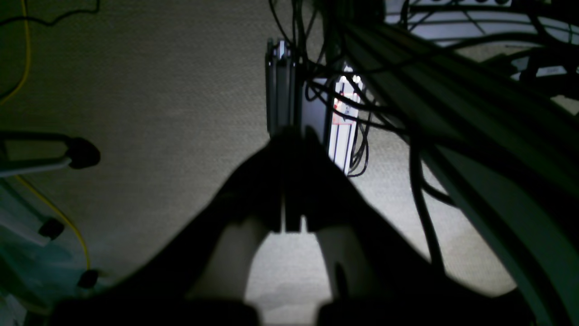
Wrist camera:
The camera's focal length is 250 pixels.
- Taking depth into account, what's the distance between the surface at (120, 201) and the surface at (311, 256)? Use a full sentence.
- The estimated distance from the surface at (311, 256) to the surface at (120, 201) is 72.7 centimeters.
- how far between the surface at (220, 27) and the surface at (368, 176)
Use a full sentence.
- The estimated distance from the surface at (368, 176) to the surface at (220, 27) is 55.8 centimeters.
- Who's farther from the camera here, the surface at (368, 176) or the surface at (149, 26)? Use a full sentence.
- Looking at the surface at (368, 176) and the surface at (149, 26), the one further back is the surface at (368, 176).
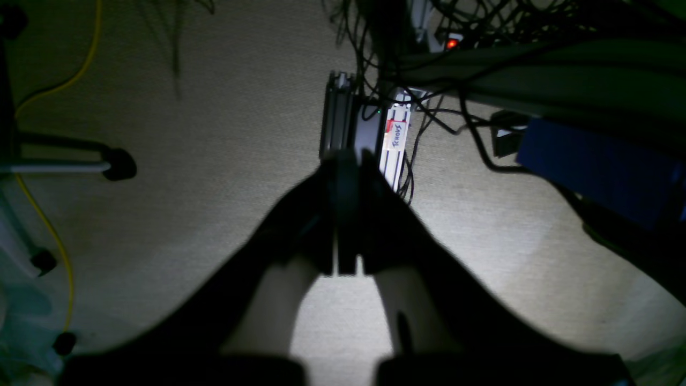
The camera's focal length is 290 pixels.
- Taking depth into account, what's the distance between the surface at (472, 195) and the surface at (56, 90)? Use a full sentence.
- The estimated distance from the surface at (56, 90) to the surface at (472, 195) is 112.8 centimeters.
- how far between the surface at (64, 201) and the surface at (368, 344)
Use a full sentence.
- The estimated distance from the surface at (368, 344) to the surface at (64, 201) is 107.6 centimeters.
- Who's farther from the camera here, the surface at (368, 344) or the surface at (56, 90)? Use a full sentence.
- Looking at the surface at (368, 344) and the surface at (56, 90), the one further back is the surface at (368, 344).
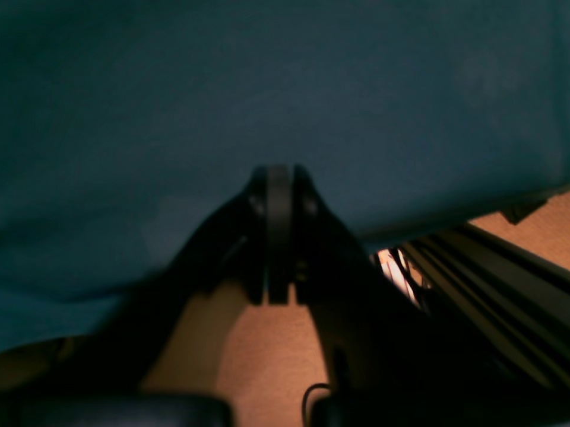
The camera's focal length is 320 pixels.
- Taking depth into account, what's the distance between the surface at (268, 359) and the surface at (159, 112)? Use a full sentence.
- The estimated distance from the surface at (159, 112) to the surface at (268, 359) is 101.2 centimeters.
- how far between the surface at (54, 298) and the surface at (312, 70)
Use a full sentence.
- The estimated distance from the surface at (312, 70) to the surface at (54, 298) is 20.1 centimeters.
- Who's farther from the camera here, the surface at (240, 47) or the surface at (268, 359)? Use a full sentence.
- Looking at the surface at (240, 47) and the surface at (268, 359), the one further back is the surface at (268, 359).
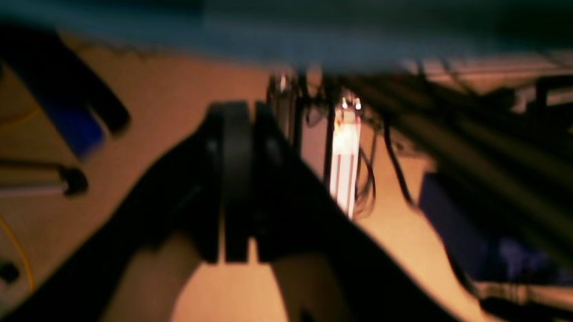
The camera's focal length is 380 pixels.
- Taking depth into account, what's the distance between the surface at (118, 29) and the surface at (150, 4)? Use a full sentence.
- The estimated distance from the surface at (150, 4) to the surface at (118, 29) is 1.6 centimeters.
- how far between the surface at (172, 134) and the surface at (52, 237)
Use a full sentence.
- The estimated distance from the surface at (52, 237) to the surface at (172, 134) is 49.1 centimeters.
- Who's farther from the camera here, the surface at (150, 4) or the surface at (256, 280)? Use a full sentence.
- Looking at the surface at (150, 4) and the surface at (256, 280), the one further back is the surface at (256, 280).
